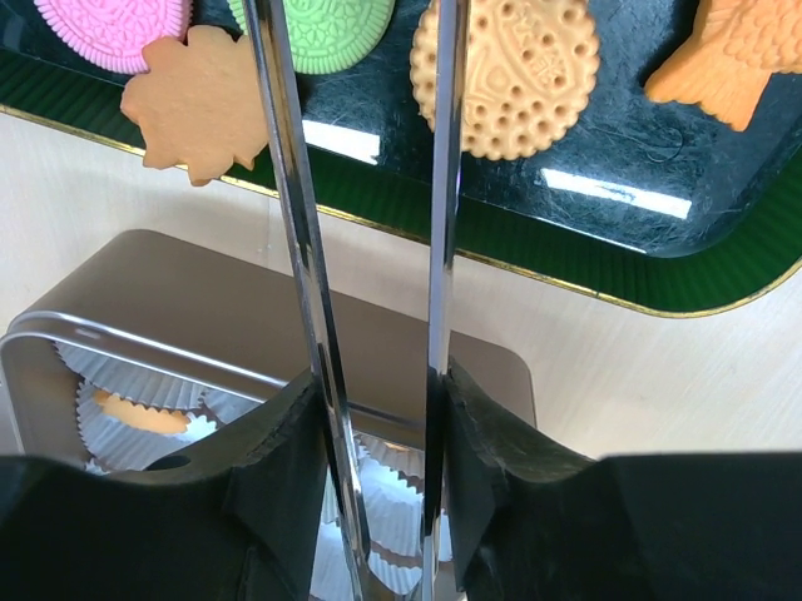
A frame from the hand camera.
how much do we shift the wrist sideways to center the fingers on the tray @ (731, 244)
Right by 108 mm

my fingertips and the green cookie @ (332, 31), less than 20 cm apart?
Yes

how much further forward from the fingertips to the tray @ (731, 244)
Approximately 32 mm

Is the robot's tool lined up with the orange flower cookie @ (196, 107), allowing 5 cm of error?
No

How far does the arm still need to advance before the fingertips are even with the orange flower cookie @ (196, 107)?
Approximately 46 mm

